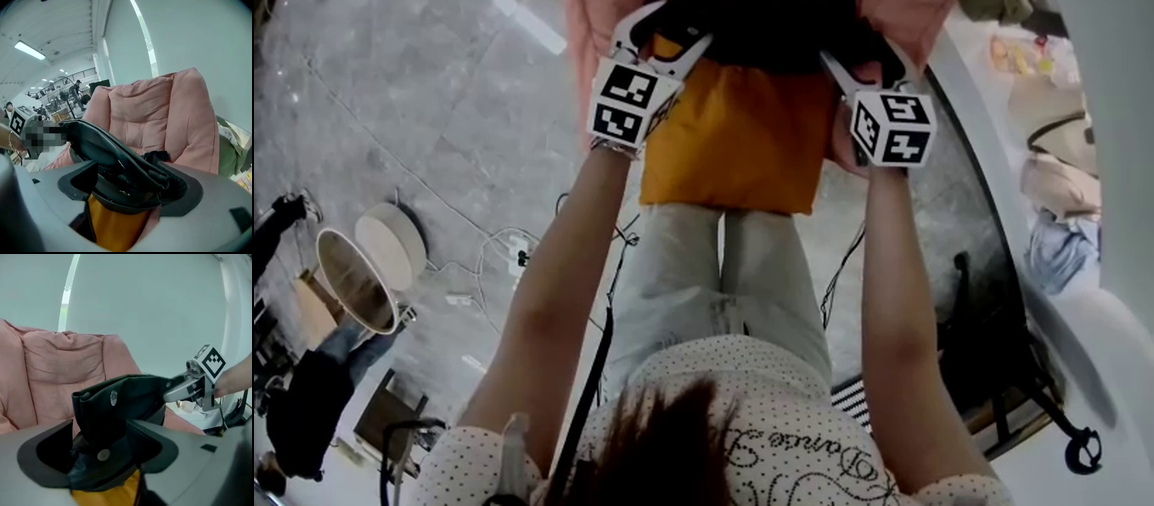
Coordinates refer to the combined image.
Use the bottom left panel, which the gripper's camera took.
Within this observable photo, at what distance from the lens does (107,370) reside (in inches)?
18.78

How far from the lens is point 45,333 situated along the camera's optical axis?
23.7 cm

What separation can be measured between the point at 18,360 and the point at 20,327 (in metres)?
0.166

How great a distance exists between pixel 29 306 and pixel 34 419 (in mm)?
974

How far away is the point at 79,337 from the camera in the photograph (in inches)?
14.03

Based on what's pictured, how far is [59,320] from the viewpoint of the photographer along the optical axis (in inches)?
20.81

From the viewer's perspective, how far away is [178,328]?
0.751 metres

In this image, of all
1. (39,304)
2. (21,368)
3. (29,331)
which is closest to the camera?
(21,368)

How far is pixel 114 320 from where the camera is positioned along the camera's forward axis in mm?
637

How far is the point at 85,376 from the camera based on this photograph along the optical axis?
1.288ft

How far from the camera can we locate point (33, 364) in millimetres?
210

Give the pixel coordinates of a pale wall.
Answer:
[148,294]

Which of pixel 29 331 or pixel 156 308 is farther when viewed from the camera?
pixel 156 308

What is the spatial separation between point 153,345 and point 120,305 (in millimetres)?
415

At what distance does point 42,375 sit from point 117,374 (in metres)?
0.341

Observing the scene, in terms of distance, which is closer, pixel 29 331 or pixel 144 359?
pixel 29 331

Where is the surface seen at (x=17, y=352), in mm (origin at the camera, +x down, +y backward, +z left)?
(-84, -148, 316)

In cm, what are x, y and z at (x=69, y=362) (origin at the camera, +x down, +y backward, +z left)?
(-6.9, -31.5, 22.2)
